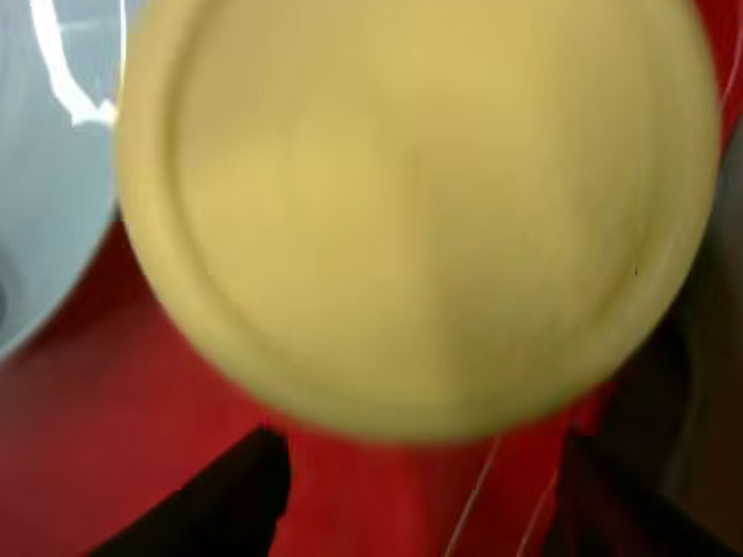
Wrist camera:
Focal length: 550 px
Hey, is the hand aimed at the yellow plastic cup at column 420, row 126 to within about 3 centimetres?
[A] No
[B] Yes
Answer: A
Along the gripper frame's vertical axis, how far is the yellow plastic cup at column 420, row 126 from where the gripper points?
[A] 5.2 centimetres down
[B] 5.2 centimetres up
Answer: B
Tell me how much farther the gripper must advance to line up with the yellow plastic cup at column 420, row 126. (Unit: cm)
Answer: 2.1 centimetres.
